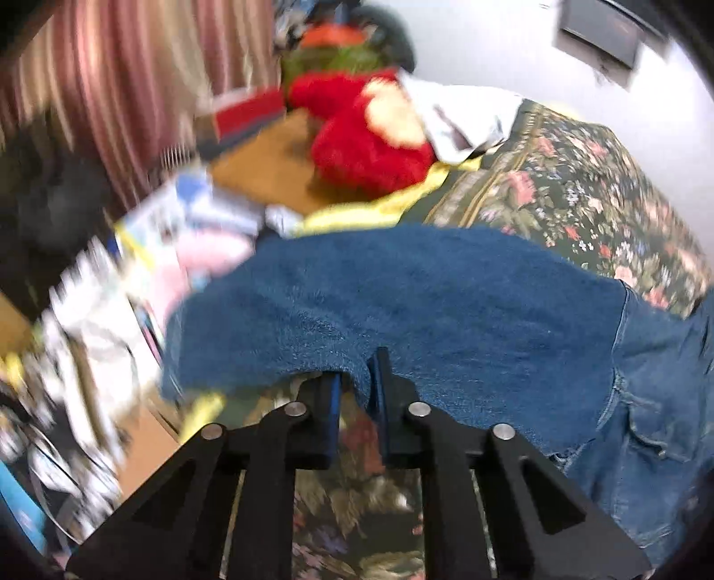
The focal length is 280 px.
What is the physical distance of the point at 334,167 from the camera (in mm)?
323

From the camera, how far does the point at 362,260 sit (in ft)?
0.54

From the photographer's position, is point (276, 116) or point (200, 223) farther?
point (276, 116)

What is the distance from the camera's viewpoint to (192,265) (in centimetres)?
35.4

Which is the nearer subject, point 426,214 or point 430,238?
point 430,238

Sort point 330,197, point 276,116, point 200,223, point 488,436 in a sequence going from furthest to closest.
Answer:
point 276,116 → point 200,223 → point 330,197 → point 488,436

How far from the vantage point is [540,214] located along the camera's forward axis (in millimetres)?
261

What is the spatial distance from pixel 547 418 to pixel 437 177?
0.33 m

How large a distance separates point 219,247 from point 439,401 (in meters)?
0.36

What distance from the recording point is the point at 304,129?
0.48 meters

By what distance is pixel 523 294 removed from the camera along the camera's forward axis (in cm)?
16.3

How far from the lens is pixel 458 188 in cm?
23.9

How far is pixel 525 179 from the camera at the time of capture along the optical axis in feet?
0.89

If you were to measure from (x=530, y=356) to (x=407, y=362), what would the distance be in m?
0.09

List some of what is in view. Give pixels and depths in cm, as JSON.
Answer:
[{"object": "white garment", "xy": [464, 116], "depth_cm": 40.6}, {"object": "red plush toy", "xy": [366, 134], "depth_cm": 32.9}]

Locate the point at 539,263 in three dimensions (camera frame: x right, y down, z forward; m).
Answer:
(0.140, -0.018, 0.178)

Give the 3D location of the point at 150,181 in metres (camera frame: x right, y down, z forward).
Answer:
(-0.739, -0.376, 0.713)

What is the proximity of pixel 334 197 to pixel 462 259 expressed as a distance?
255 millimetres
